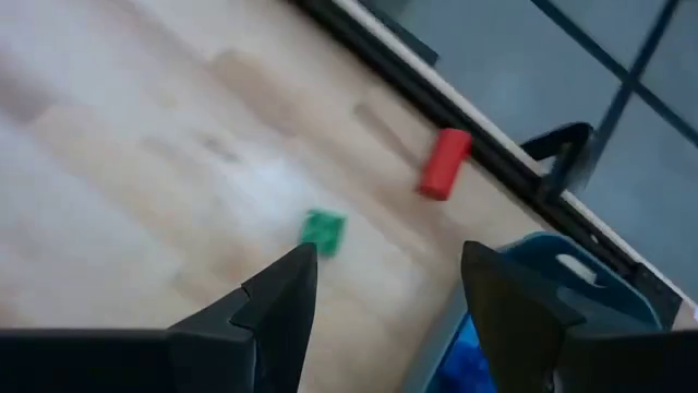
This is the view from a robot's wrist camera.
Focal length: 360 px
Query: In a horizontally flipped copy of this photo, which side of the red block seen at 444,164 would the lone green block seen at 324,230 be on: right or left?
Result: Right
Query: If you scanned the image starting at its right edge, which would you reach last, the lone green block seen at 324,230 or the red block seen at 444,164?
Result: The lone green block
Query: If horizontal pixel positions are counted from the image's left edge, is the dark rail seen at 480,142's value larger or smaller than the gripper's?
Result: Larger
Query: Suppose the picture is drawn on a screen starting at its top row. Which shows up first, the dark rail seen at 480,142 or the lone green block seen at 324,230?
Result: The dark rail
